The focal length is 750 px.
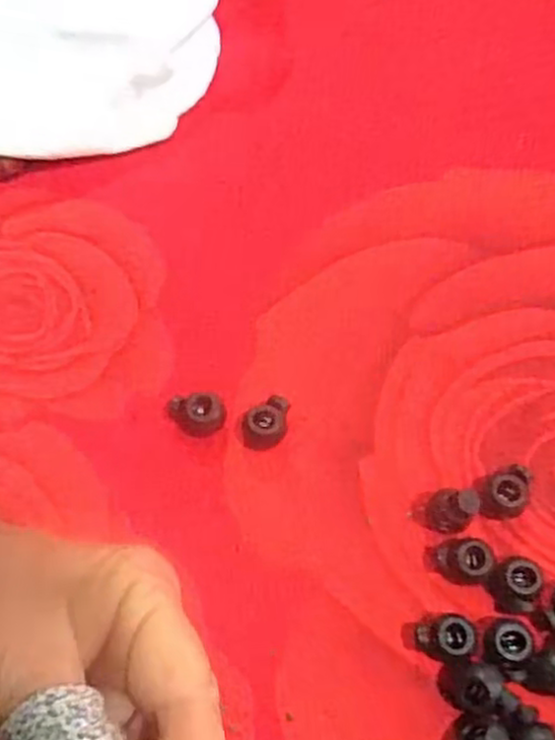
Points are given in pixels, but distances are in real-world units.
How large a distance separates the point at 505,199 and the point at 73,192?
178 millimetres

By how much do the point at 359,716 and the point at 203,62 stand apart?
27.1cm

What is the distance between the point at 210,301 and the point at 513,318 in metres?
0.118

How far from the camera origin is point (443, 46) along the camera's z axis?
34.9cm

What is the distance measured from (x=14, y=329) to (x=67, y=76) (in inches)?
4.21

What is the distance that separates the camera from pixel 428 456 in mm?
266

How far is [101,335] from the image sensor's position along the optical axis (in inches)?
11.50

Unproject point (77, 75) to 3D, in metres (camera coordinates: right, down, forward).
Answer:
(-0.080, -0.118, 0.319)

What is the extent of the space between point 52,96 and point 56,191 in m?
0.036

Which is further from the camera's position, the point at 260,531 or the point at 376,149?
the point at 376,149

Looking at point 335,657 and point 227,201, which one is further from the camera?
point 227,201

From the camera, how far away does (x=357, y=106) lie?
0.338 m

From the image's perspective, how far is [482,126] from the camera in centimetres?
32.9

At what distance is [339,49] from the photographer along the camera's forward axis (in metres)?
0.354

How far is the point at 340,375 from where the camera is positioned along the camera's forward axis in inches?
11.13

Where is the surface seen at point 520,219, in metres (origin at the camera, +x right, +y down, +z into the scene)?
(0.099, -0.060, 0.308)

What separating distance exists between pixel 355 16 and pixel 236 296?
15.7 centimetres

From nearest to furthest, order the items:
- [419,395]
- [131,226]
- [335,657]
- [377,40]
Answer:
[335,657] < [419,395] < [131,226] < [377,40]

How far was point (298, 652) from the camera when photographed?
23.8cm

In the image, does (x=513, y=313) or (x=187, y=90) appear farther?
(x=187, y=90)

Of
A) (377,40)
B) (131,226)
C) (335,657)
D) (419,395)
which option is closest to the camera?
(335,657)

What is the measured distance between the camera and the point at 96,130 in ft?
1.042

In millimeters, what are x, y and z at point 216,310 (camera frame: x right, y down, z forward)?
(-24, -23, 298)
